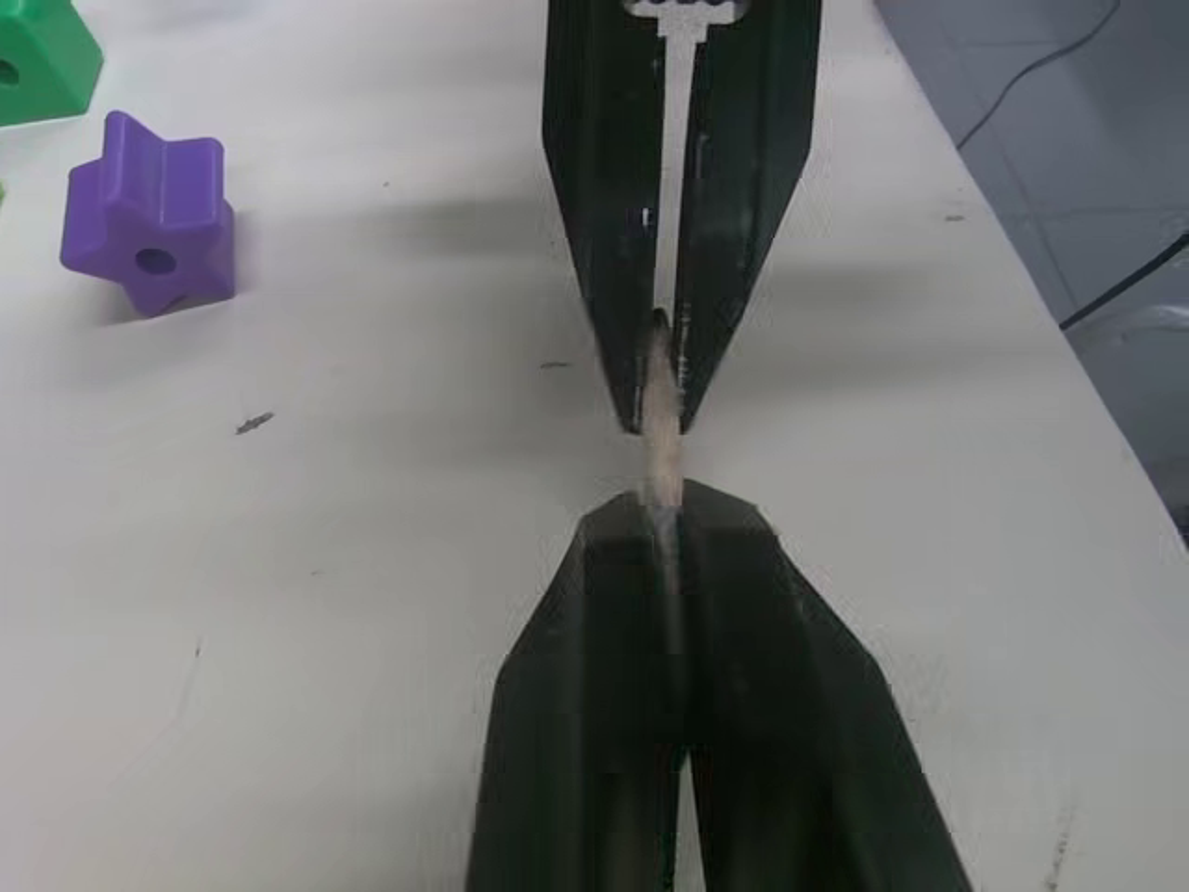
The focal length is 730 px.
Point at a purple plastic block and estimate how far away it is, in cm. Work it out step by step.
Position in the image: (147, 212)
Endpoints: (143, 314), (162, 139)
Size in the image = sqrt((162 - 143)^2 + (314 - 139)^2) = 176 px
Real size: about 3.9 cm
Distance from the camera = focal length * real size / size in the image = 730 * 3.9 / 176 = 16.2 cm
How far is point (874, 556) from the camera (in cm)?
12.3
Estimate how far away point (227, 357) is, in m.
0.16
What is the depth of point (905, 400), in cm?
14.0
